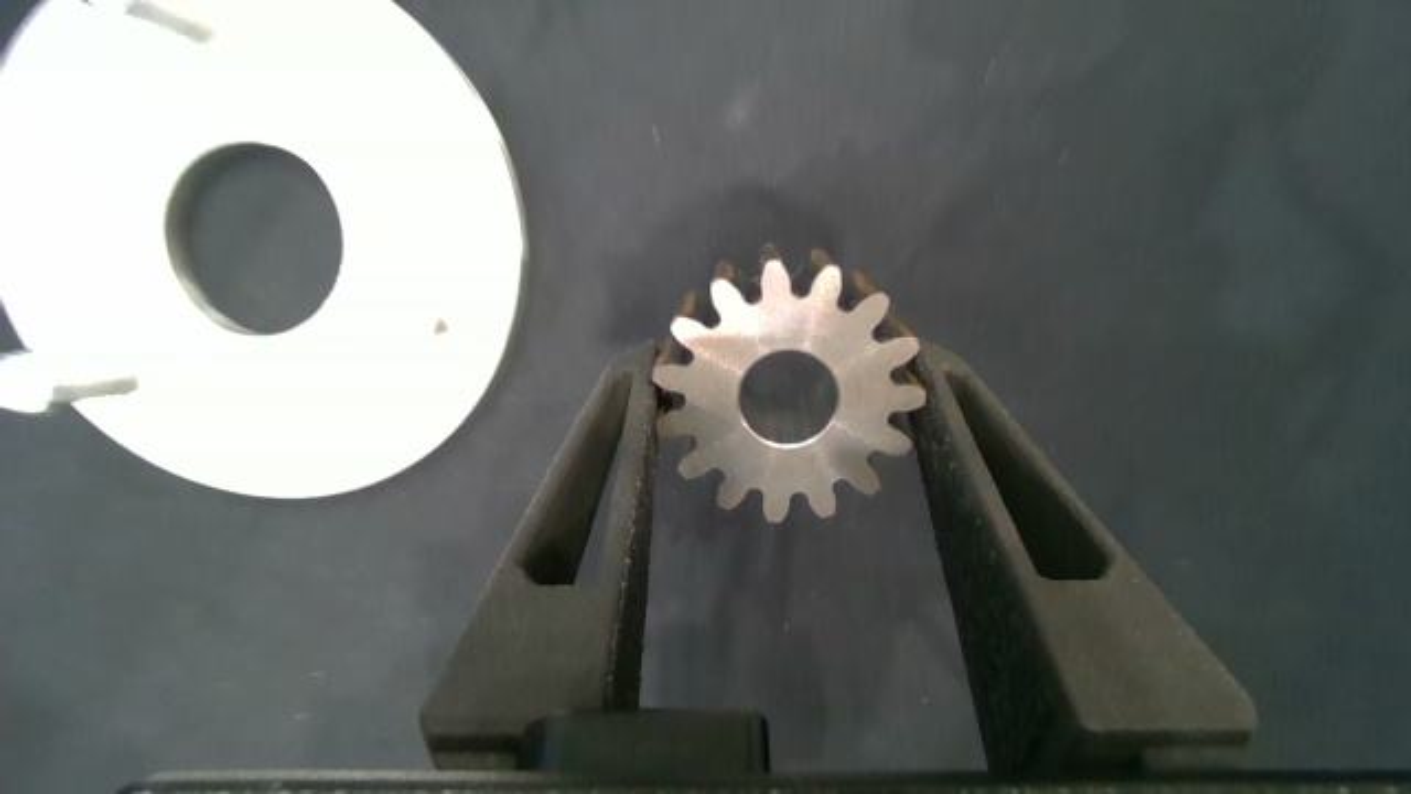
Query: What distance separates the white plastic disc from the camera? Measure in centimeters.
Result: 17.8 centimetres
